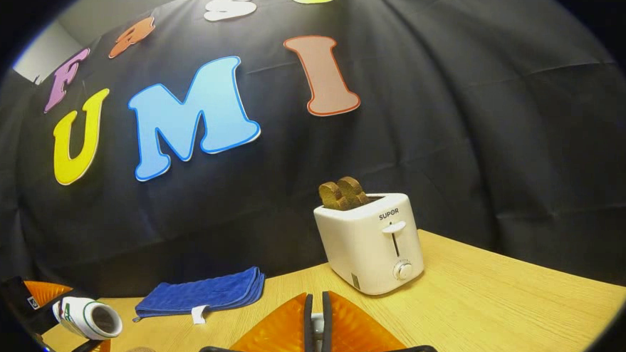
Operator: Please tell me the depth of point column 397, row 162 as seen from the camera.
Robot: roughly 0.603 m
Operator: How far is point column 270, row 59 from me, looking through this camera?
Robot: roughly 0.581 m
Operator: What's the depth to point column 250, row 291?
Robot: roughly 0.372 m
Operator: Compute the depth of point column 243, row 159 in camera coordinates.
Robot: roughly 0.507 m
Operator: Camera distance of point column 284, row 155?
Robot: roughly 0.533 m
Operator: What's the depth of point column 256, row 110 in this frame?
Robot: roughly 0.536 m
